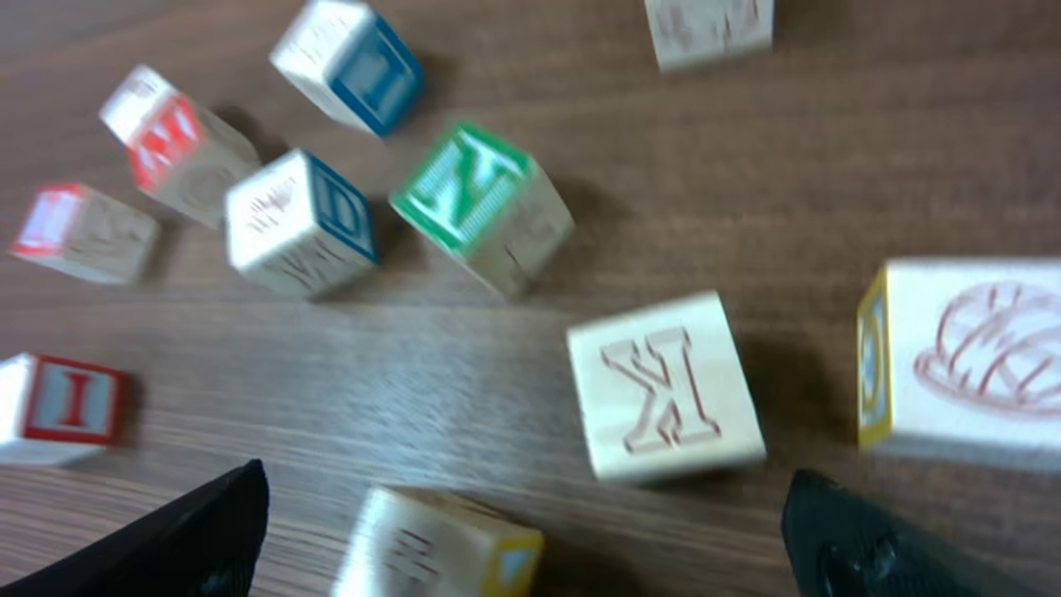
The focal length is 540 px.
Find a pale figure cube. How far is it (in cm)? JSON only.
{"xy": [665, 398], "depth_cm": 9.7}
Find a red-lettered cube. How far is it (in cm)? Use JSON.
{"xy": [60, 395], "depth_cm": 18.1}
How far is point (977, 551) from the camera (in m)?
0.10
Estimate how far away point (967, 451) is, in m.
0.09
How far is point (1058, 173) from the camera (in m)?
0.11
